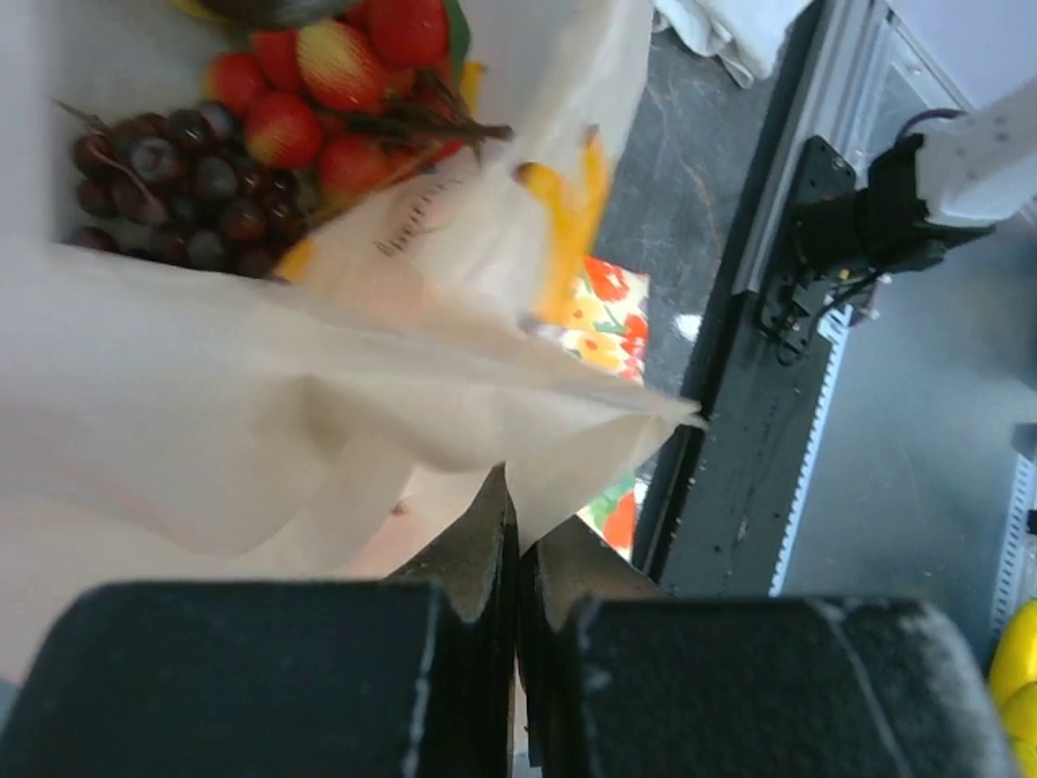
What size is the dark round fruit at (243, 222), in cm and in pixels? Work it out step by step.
True size: about 2.0 cm
Edge pixels: (243, 198), (243, 242)
Size in pixels = 242 - 198 = 44 px
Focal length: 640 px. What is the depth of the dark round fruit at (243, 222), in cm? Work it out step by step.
Distance from the camera = focal length * true size / size in pixels = 640 * 2.0 / 44 = 29.1 cm
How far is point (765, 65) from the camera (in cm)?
52.4
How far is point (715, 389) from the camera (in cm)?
50.9
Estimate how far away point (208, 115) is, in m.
0.301
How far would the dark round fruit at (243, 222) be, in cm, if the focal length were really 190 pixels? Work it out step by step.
Distance from the camera = focal length * true size / size in pixels = 190 * 2.0 / 44 = 8.6 cm
